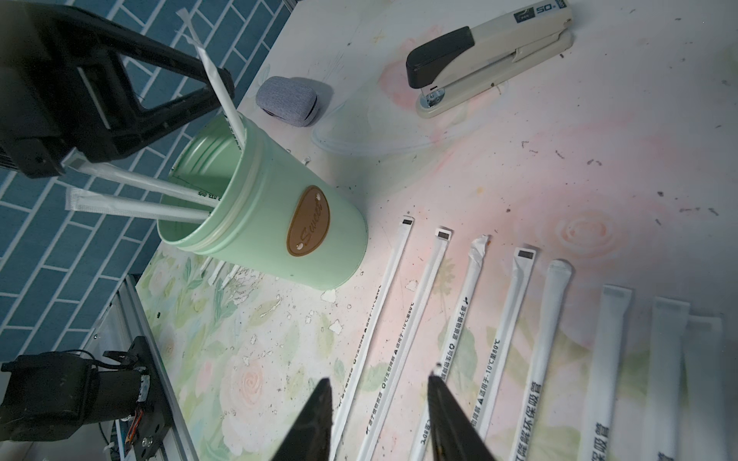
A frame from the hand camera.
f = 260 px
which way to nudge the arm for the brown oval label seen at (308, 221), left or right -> left
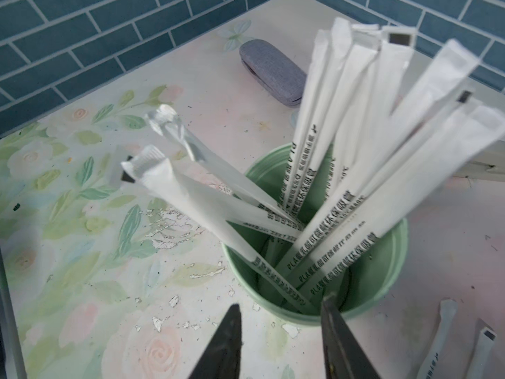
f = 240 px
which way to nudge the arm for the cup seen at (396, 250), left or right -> right
